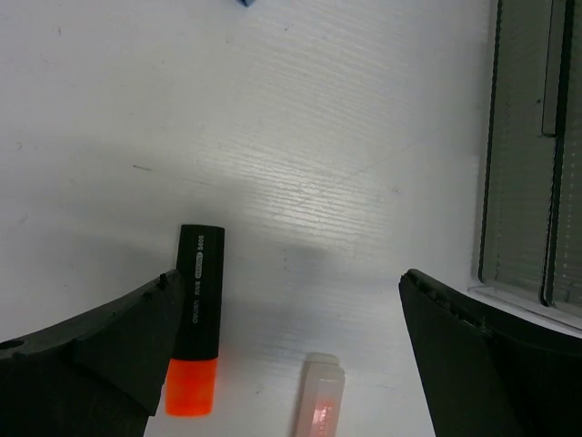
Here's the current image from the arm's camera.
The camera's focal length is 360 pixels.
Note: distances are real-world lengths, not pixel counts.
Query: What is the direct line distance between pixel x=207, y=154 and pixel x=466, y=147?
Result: around 15.8 centimetres
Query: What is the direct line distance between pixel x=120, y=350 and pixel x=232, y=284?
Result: around 11.3 centimetres
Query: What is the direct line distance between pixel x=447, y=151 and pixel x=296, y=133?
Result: around 9.6 centimetres
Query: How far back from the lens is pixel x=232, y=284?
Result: around 20.6 centimetres
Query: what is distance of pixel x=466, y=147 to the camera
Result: around 22.4 centimetres
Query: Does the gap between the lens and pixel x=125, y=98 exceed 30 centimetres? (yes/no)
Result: no
